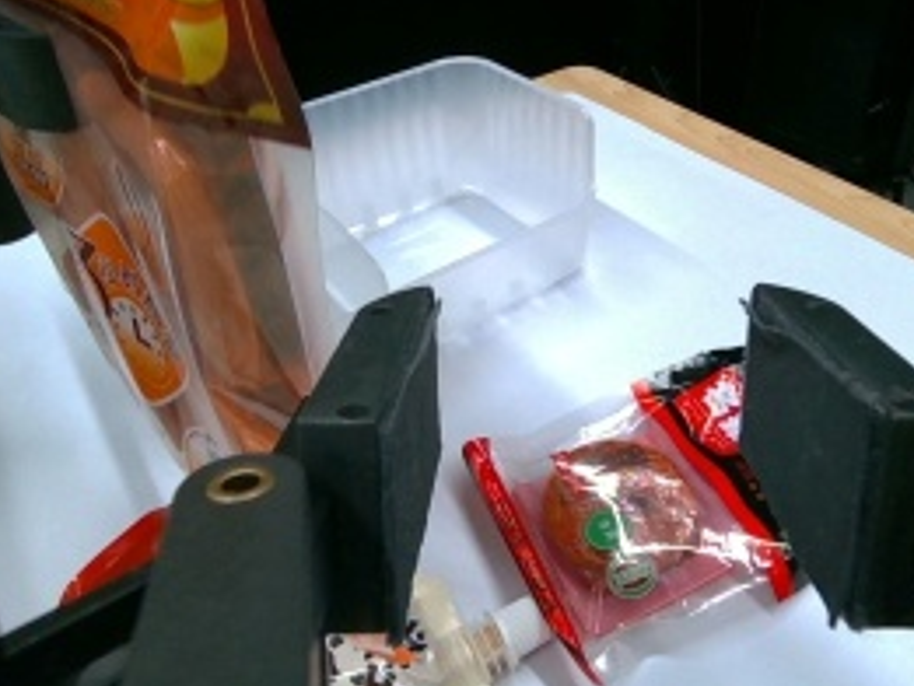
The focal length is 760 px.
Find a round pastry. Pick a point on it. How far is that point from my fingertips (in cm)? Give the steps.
Where the fingertips would meet: at (587, 334), depth ≈ 11.2 cm
Round pastry: at (618, 495), depth ≈ 29.8 cm
Ahead = object depth - fingertip depth = 29.8 - 11.2 = 18.6 cm
Right of the fingertips ≈ 2.7 cm
Down from the fingertips ≈ 7.4 cm
Total distance = √(ahead² + right² + down²) = √(18.6² + 2.7² + 7.4²) = 20.2 cm
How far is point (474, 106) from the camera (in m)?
0.484
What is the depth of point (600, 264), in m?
0.454
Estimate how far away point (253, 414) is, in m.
0.179
